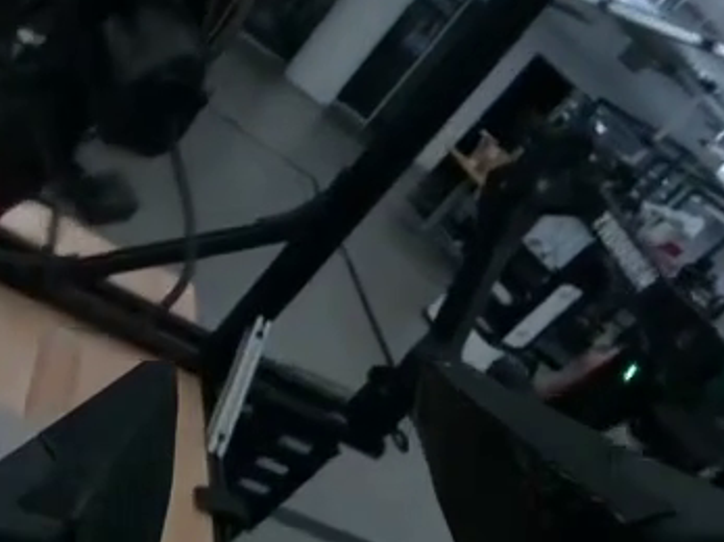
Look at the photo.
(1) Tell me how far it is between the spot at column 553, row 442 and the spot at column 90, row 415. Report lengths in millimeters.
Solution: 54 mm.
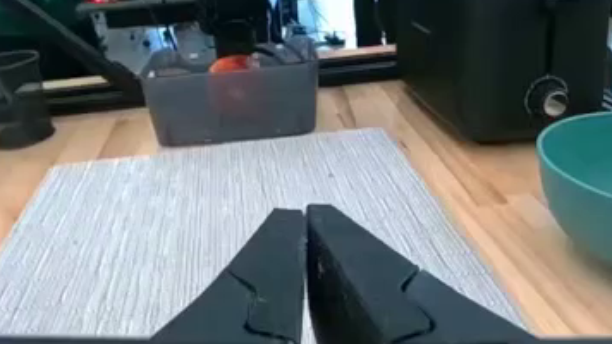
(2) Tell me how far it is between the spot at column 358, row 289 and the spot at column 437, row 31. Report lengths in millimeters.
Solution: 551 mm.
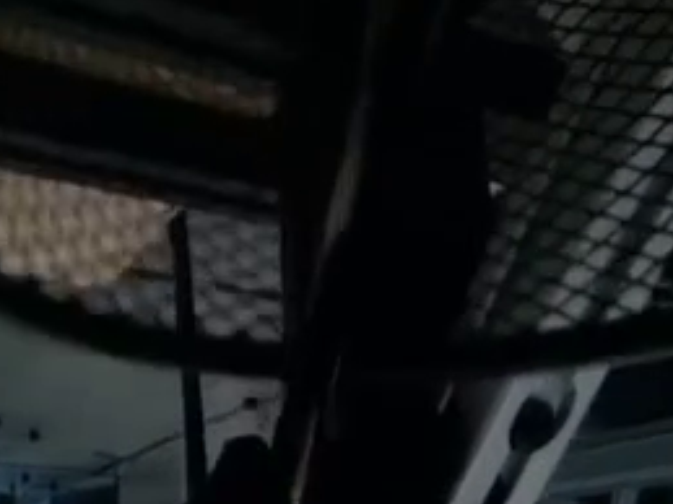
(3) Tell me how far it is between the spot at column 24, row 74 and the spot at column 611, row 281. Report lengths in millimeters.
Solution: 130 mm.
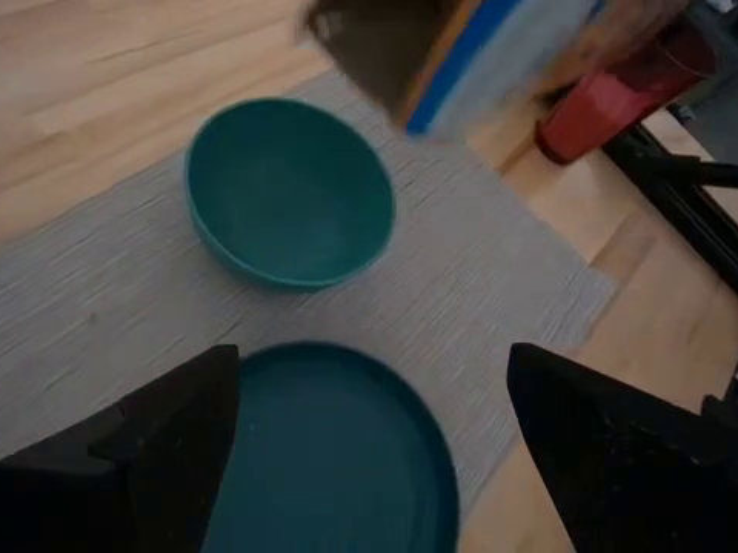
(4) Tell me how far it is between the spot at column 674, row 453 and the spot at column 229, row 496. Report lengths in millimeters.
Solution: 290 mm.
